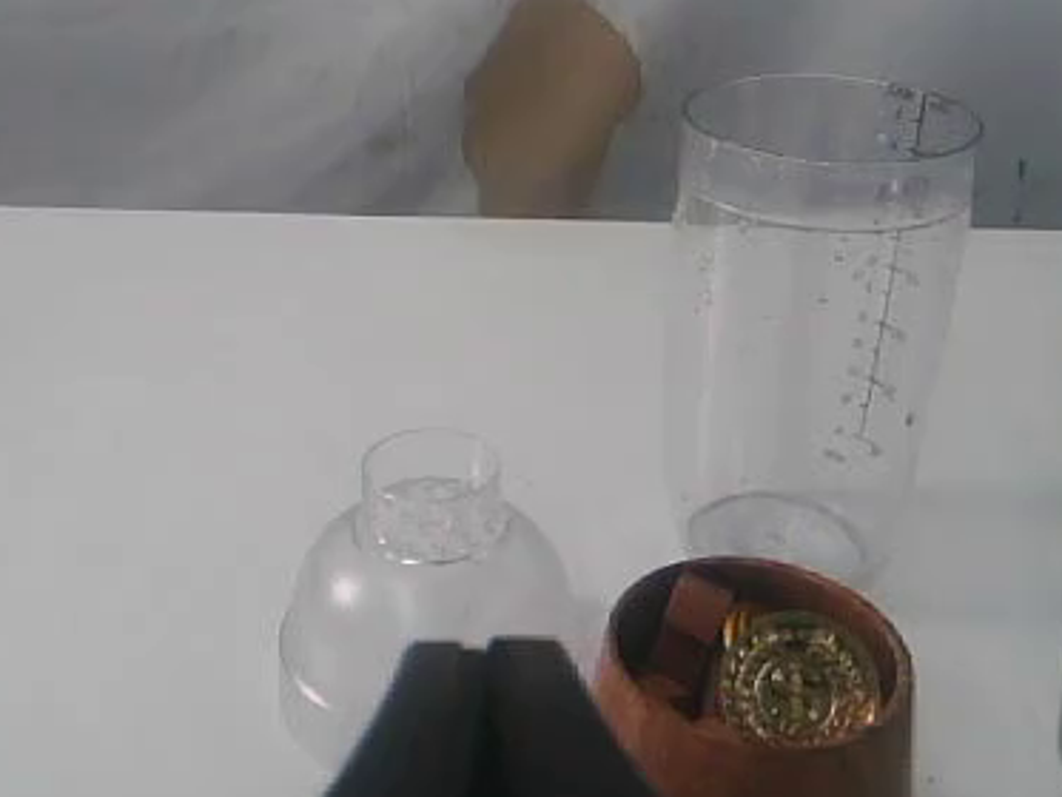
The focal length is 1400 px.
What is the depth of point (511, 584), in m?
0.390
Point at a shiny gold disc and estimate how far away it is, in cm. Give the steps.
Location: (795, 678)
Edge pixels: (722, 669), (880, 690)
Size in the image = √((880 − 722)² + (690 − 669)²) = 159 px
Real size ≈ 3.3 cm
Distance = focal length × real size ÷ size in the image = 1400 × 3.3 ÷ 159 = 29.1 cm
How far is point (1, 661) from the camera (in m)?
0.427
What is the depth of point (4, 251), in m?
0.715
